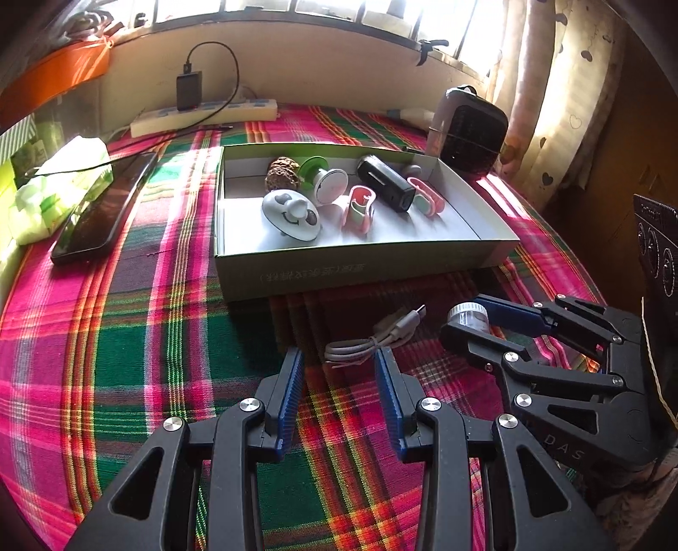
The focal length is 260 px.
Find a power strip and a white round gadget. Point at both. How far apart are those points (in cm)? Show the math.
Power strip: pixel (204, 114), depth ≈ 30.2 cm
White round gadget: pixel (290, 214), depth ≈ 16.5 cm
Offset across the image ≈ 28.7 cm
Depth offset = 30.2 - 16.5 = 13.7 cm
Straight-line distance = sqrt(offset across the image^2 + depth offset^2) = sqrt(28.7^2 + 13.7^2) = 31.8 cm
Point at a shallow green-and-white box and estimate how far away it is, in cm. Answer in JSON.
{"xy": [364, 265], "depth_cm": 14.9}
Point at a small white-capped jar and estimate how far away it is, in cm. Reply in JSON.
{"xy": [468, 315], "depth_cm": 14.0}
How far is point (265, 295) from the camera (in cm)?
14.6
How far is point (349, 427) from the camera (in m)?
0.112
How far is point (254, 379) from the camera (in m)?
0.118
